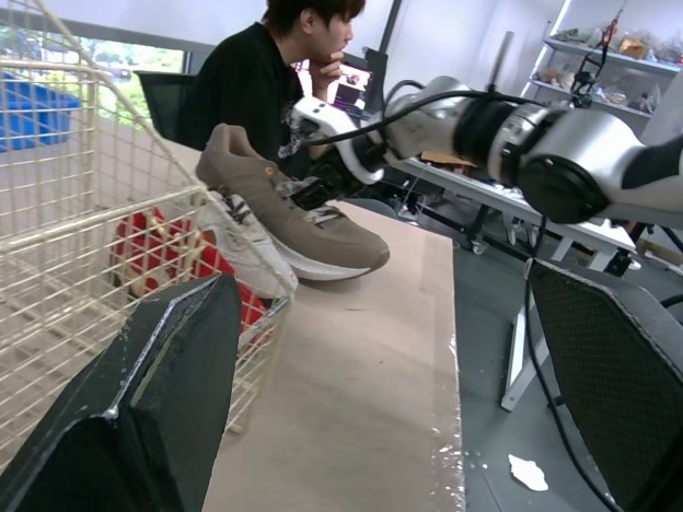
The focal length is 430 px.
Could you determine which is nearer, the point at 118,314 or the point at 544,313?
the point at 544,313

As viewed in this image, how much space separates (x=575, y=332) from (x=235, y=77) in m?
0.956

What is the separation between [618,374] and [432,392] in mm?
312

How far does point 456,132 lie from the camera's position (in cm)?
35.4

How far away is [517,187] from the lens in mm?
338

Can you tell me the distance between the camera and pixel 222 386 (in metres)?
0.086

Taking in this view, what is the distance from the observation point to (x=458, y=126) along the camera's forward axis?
35.2cm

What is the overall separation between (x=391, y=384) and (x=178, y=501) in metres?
0.308

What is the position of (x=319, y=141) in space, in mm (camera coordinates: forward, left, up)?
(411, 20, 107)

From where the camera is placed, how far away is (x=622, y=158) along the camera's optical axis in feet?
0.945

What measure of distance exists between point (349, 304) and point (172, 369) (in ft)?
1.264

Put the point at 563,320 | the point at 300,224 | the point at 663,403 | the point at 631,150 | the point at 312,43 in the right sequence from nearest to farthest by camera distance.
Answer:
the point at 663,403
the point at 563,320
the point at 631,150
the point at 300,224
the point at 312,43

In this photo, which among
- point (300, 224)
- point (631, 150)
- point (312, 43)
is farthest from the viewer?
point (312, 43)

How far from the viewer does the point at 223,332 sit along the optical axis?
87 millimetres

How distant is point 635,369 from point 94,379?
0.254 ft

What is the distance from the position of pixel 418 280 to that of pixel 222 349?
1.522 ft

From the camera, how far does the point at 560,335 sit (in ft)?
0.282

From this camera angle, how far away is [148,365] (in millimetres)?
61

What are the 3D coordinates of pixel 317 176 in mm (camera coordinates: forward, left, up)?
(444, 23, 80)

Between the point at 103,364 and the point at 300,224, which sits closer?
the point at 103,364

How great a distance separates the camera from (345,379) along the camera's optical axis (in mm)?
348

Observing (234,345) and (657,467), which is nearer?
(657,467)

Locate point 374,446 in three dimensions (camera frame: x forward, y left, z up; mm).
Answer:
(297, -23, -130)
